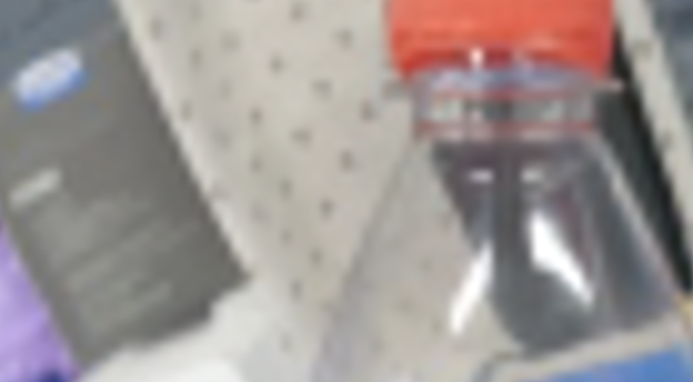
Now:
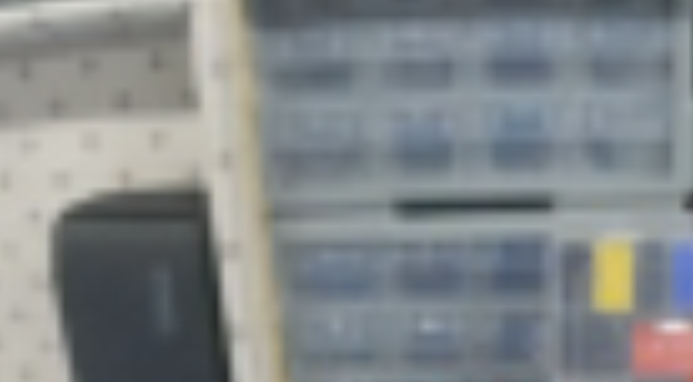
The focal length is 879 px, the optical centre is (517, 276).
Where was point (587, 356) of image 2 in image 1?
out of view
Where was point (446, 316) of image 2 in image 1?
out of view
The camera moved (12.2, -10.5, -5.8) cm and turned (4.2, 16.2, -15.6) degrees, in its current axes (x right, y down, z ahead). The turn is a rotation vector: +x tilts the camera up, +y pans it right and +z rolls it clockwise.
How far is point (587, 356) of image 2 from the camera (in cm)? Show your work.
Same point in image 1: out of view, so can't triangulate
Depth by eye ≈ 53.4 cm
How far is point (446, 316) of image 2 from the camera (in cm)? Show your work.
Same point in image 1: out of view, so can't triangulate
Depth by eye ≈ 58.1 cm
